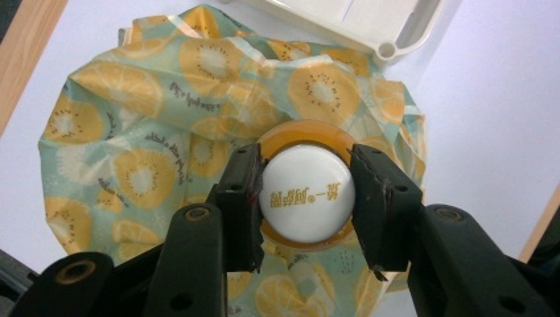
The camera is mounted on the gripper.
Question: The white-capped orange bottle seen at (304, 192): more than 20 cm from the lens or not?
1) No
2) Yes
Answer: 1) No

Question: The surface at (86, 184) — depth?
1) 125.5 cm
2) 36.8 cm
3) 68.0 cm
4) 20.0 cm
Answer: 4) 20.0 cm

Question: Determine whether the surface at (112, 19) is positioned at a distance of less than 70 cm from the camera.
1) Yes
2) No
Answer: 1) Yes

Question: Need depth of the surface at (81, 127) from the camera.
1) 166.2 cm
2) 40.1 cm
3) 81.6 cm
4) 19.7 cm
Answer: 4) 19.7 cm

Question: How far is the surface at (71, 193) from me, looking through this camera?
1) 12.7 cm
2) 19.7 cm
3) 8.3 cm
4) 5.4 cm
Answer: 2) 19.7 cm

